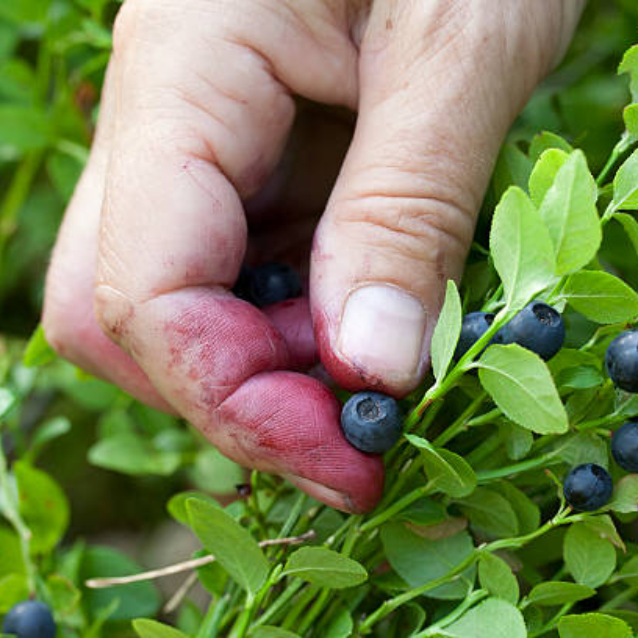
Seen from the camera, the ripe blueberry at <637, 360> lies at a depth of 19.9 centimetres.
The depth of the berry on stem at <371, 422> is 21.9 centimetres.
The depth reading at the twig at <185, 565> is 23.1 centimetres.
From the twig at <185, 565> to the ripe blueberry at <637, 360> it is 8.1 centimetres.
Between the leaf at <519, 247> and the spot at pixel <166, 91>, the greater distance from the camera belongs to the spot at pixel <166, 91>.
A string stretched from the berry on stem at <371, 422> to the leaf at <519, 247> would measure 4.5 centimetres.
